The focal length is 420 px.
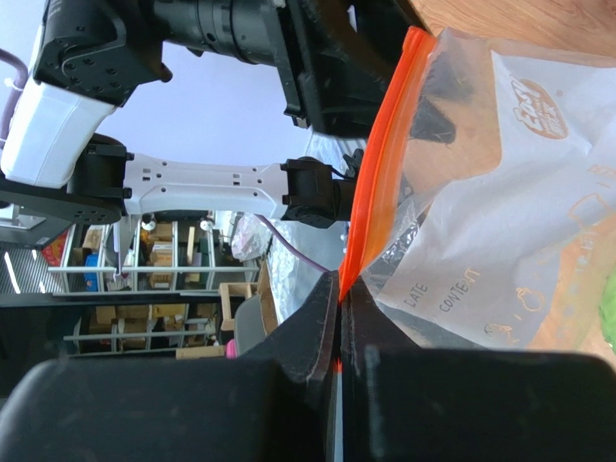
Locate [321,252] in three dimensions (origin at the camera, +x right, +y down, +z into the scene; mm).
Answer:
(28, 43, 822)

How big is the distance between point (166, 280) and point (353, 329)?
492.0 centimetres

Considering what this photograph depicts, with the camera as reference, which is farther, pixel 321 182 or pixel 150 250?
pixel 150 250

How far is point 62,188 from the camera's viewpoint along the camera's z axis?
0.456 metres

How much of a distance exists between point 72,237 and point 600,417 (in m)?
5.094

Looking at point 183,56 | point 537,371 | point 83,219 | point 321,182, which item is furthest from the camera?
point 183,56

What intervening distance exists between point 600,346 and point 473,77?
0.213 metres

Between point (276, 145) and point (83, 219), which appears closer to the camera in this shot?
point (83, 219)

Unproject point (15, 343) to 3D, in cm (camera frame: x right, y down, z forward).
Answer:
(-290.3, 112.4, 432.9)

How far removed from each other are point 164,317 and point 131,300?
395 mm

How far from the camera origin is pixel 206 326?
4774mm

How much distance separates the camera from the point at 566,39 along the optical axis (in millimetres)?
331

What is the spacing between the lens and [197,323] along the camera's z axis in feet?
15.675

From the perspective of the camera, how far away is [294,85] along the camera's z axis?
0.791 ft

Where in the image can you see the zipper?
(380, 163)

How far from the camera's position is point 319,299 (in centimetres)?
11.2

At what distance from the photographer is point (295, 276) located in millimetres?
957

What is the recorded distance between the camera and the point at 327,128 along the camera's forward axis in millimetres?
262
